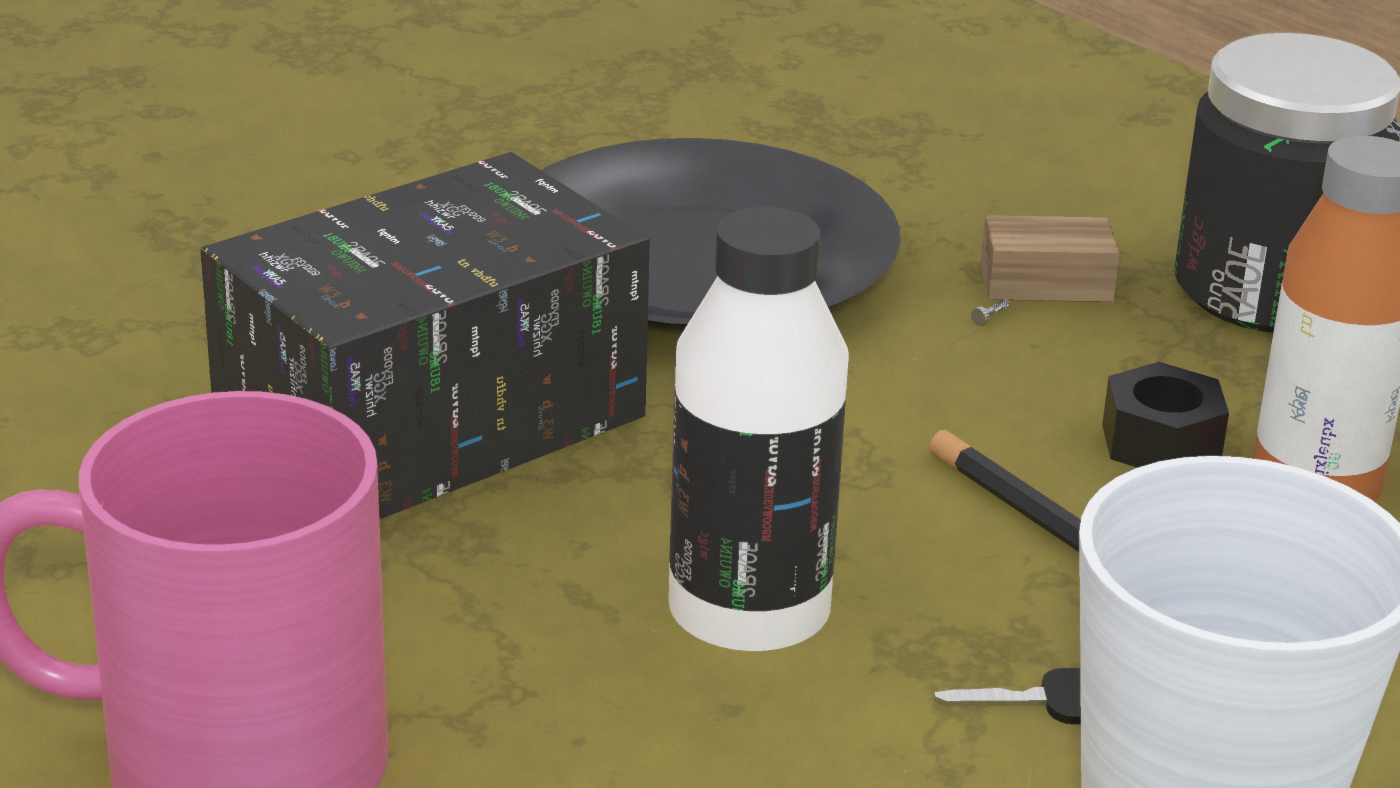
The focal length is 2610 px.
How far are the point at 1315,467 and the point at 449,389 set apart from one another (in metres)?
0.288

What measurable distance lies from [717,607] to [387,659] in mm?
101

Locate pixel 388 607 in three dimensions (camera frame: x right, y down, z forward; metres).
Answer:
(-0.097, 0.067, 0.815)

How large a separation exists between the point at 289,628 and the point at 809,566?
0.178m

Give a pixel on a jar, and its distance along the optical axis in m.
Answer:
[1269, 161], 0.942 m

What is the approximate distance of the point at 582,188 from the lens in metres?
1.039

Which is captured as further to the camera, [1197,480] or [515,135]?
[515,135]

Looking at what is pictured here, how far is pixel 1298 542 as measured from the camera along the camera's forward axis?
0.693 m

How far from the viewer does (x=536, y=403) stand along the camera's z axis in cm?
87.9

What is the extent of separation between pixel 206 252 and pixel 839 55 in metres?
0.412

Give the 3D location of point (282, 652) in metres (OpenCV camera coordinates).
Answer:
(-0.110, 0.068, 0.687)

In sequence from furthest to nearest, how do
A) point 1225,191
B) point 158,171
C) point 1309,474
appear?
point 158,171
point 1225,191
point 1309,474

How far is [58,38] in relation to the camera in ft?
3.863

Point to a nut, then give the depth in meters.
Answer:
(1163, 415), 0.889 meters

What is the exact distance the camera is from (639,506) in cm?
86.8

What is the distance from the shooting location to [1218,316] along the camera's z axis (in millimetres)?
988

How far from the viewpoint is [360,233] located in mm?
874

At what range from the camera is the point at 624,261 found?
87.6 cm

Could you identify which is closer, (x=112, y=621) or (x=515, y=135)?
(x=112, y=621)
